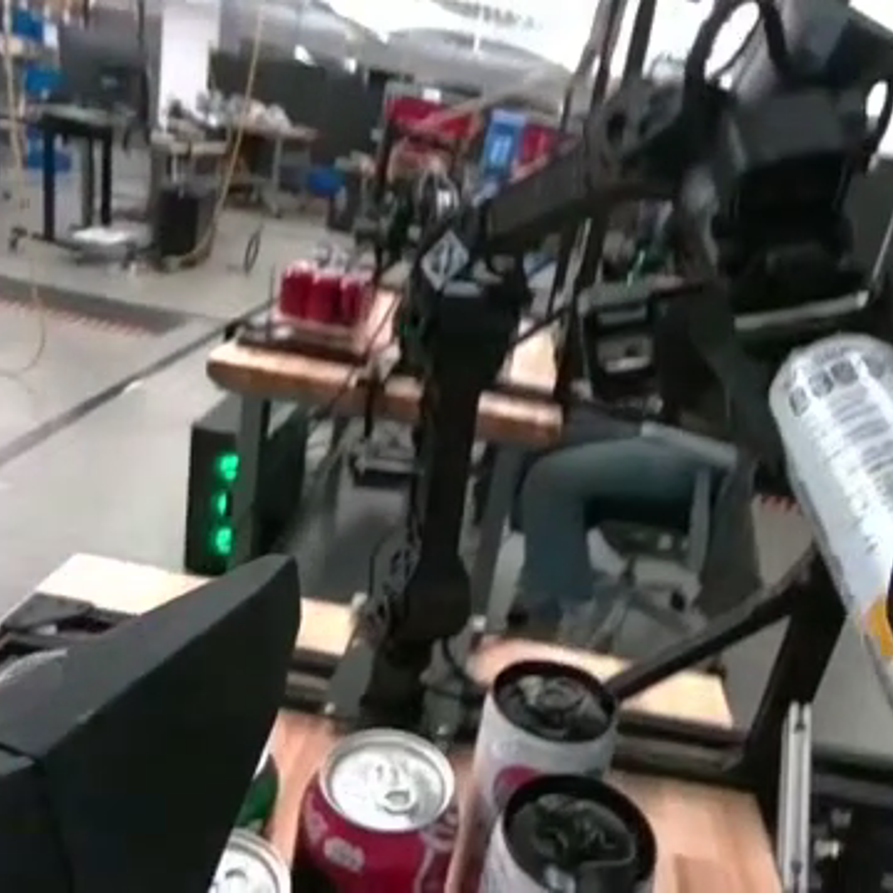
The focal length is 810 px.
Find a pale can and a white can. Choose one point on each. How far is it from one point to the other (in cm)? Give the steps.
Pale can: at (576, 834), depth ≈ 27.9 cm
White can: at (549, 720), depth ≈ 33.3 cm
Gap in the image plane ≈ 2.4 cm
Depth gap = 33.3 - 27.9 = 5.4 cm
Straight-line distance = √(gap in the image plane² + depth gap²) = √(2.4² + 5.4²) = 5.9 cm
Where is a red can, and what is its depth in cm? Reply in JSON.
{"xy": [301, 271], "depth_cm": 192.6}
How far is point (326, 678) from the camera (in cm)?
80.2
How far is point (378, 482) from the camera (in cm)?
278.4
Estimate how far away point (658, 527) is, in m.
2.066
